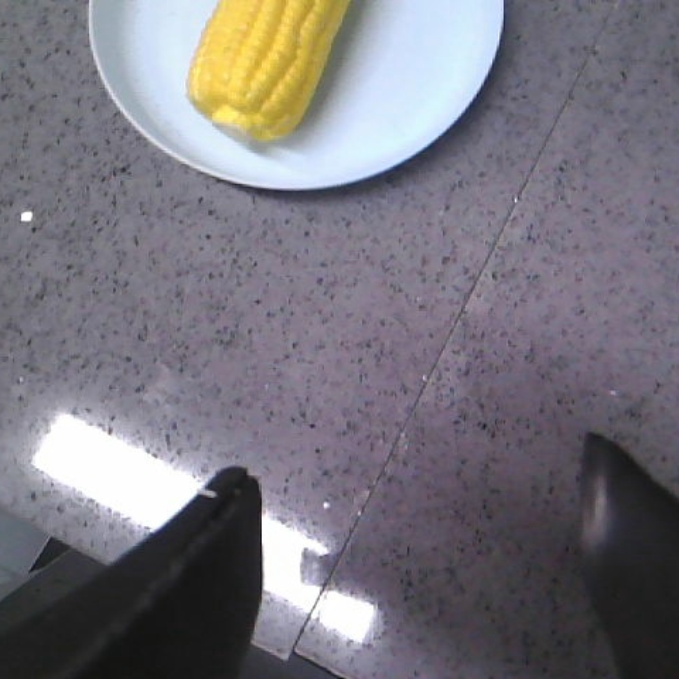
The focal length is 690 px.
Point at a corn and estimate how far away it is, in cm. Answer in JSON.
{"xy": [263, 50], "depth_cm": 27.9}
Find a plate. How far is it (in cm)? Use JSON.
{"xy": [410, 60], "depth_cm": 32.9}
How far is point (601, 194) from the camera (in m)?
0.32
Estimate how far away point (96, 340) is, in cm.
29.8
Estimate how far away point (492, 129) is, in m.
0.32
